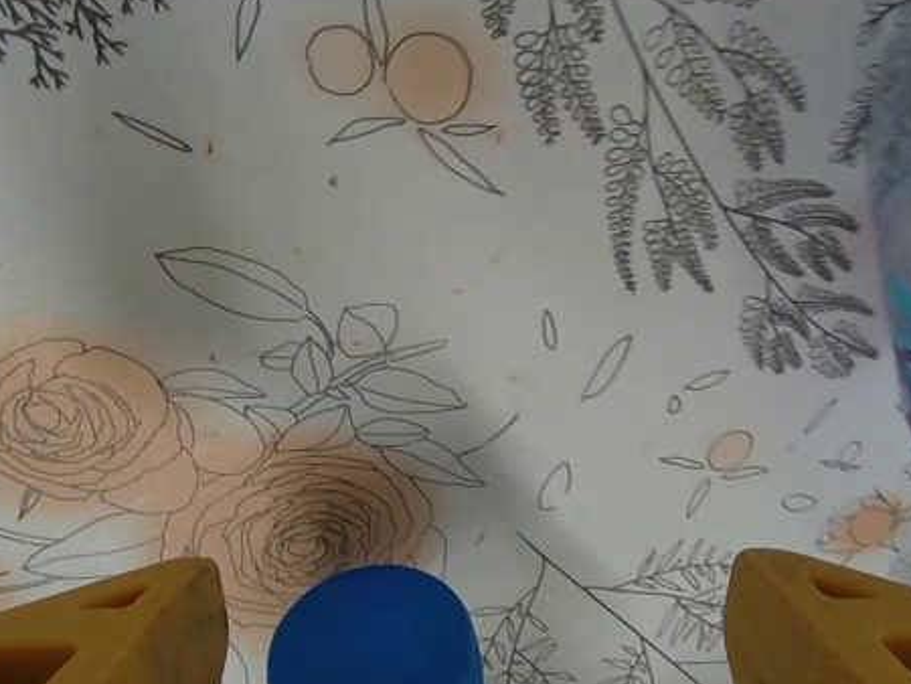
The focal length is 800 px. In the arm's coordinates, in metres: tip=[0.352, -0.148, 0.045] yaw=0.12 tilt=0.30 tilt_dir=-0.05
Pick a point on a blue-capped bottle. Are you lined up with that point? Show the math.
Blue-capped bottle: at (375, 680)
Where the gripper would land: (408, 422)
Error right in the picture ~ -0.012 m
Error up in the picture ~ -0.018 m
Picture right, in the arm's axes = (cos(yaw), sin(yaw)) = (cos(0.12), sin(0.12)) = (0.993, 0.120)
Picture up, in the arm's axes = (-sin(yaw), cos(yaw)) = (-0.120, 0.993)
Move = error right * picture right + error up * picture up = -0.012 * (0.993, 0.120) + (-0.018) * (-0.120, 0.993) = (-0.010, -0.019) m
Target = tip + move = (0.352, -0.148) + (-0.010, -0.019) = (0.342, -0.167) m
Length of the move = sqrt((-0.010)**2 + (-0.019)**2) = 0.021 m
Lined up (within 0.02 m)? 0.021 >= 0.02, so no
